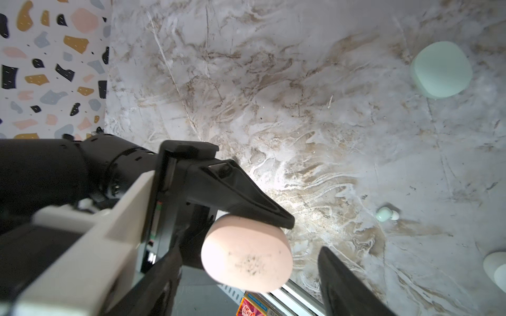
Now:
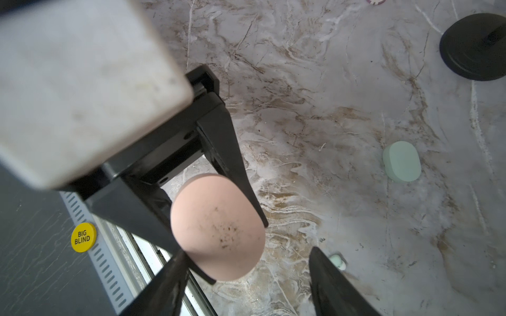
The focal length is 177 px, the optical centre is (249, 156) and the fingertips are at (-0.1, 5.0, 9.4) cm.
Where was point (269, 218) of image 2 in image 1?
[303, 195]
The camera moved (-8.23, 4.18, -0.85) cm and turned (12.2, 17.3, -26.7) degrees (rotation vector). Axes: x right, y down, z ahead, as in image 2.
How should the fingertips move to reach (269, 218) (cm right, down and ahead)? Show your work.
In image 1: (303, 195)
Lens distortion: small
Without the rotation = (303, 195) rotated by (-12.2, -17.3, 26.7) degrees = (219, 244)
Parallax in x = 219 - 269 = -50 px
Pixels from centre = 219 - 249 = -30 px
Depth = (focal length * move right - pixels from centre * move ahead) / parallax = (177 * (-8.23) - (-30) * (-0.85)) / (-50) = (-1456.71 - 25.5) / (-50) = -1482.21 / (-50) = 29.6 cm
Right of the camera ~ 3.3 cm
Down from the camera ~ 9.7 cm
From the fingertips = (right, down, depth) - fingertips = (3.3, 9.7, 29.6) - (-0.1, 5.0, 9.4) = (3.4, 4.7, 20.2) cm
Between the fingers? no
